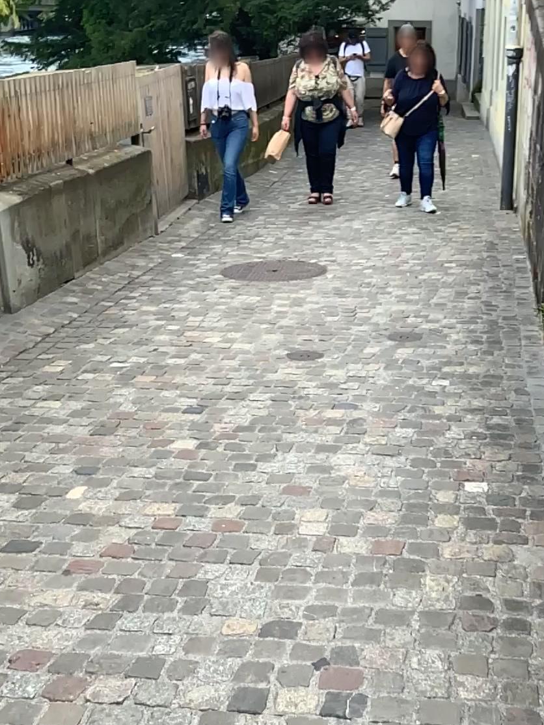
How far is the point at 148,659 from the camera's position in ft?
8.28

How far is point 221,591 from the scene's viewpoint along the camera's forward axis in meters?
2.85

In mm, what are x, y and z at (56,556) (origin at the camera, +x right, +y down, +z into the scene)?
(-637, 576, 3082)

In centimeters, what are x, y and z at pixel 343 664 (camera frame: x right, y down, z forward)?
(17, 73, 246)

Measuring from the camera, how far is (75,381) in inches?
189

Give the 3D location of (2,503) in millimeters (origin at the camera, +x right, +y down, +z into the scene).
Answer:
(-891, 469, 3481)

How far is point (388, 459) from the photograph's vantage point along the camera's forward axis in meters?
3.72

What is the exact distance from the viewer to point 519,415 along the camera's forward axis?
161 inches

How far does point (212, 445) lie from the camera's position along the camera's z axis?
394 cm

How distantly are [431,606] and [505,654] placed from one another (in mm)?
291

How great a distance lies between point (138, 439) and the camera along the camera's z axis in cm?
402

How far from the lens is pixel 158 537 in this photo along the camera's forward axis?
318cm

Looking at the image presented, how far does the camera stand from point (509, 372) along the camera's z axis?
465 centimetres
